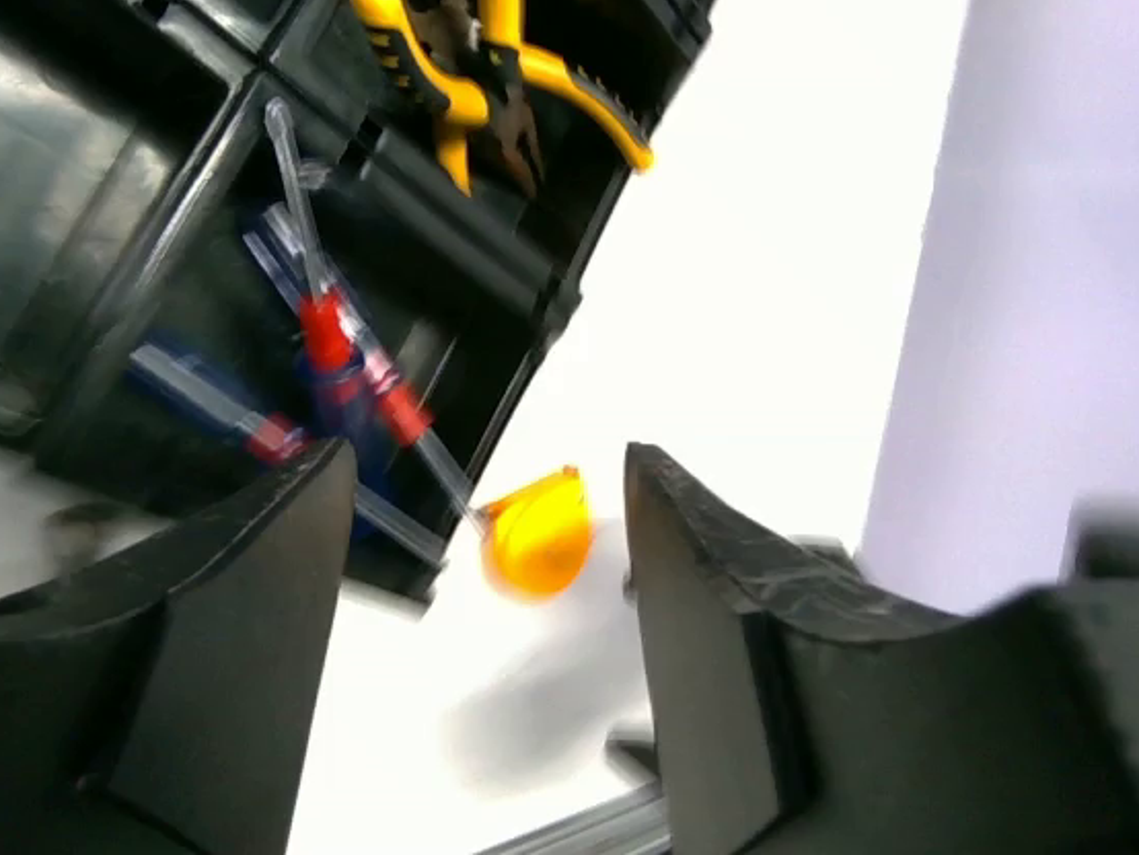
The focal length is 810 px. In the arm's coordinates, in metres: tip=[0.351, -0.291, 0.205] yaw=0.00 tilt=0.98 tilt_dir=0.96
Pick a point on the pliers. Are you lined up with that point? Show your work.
Pliers: at (459, 105)
Where the gripper would land if lowered vertically: (196, 371)
Error right in the image ~ 0.081 m
Error up in the image ~ 0.089 m
Image right, in the arm's axes = (cos(yaw), sin(yaw)) = (cos(0.00), sin(0.00)) = (1.000, 0.000)
Image up, in the arm's axes = (-sin(yaw), cos(yaw)) = (0.000, 1.000)
Move = error right * image right + error up * image up = 0.081 * (1.000, 0.000) + 0.089 * (0.000, 1.000) = (0.081, 0.089) m
Goal = tip + move = (0.351, -0.291) + (0.081, 0.089) = (0.432, -0.202) m
Length of the move = sqrt(0.081**2 + 0.089**2) = 0.120 m
Lined up (within 0.02 m)? 0.120 >= 0.02, so no
